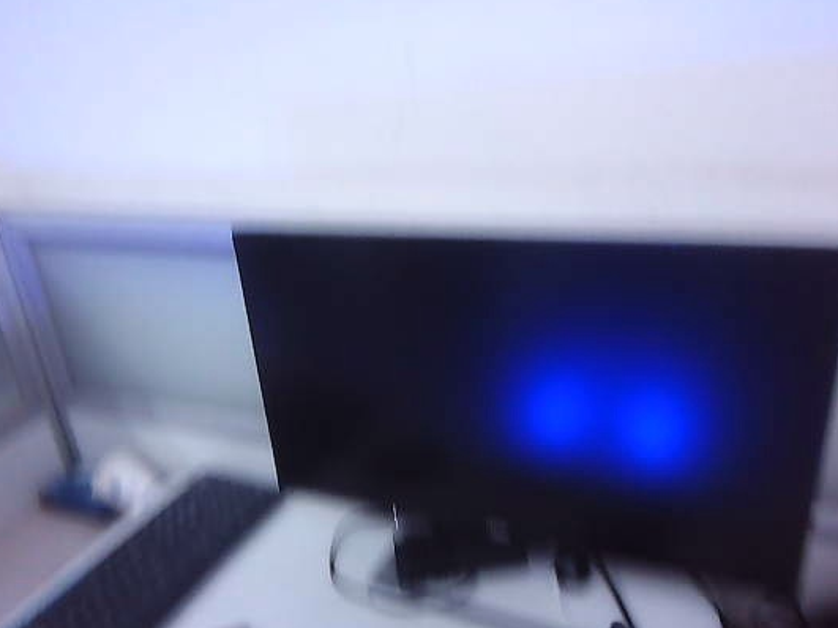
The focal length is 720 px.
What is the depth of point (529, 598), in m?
0.768
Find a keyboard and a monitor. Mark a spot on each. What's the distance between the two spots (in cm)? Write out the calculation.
Keyboard: pixel (115, 605), depth ≈ 78.3 cm
Monitor: pixel (606, 396), depth ≈ 61.9 cm
Offset in the image plane ≈ 54.1 cm
Depth offset = 78.3 - 61.9 = 16.4 cm
Total distance = √(offset in the image plane² + depth offset²) = √(54.1² + 16.4²) = 56.5 cm
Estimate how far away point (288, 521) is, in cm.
92.1
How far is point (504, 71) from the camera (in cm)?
68.6
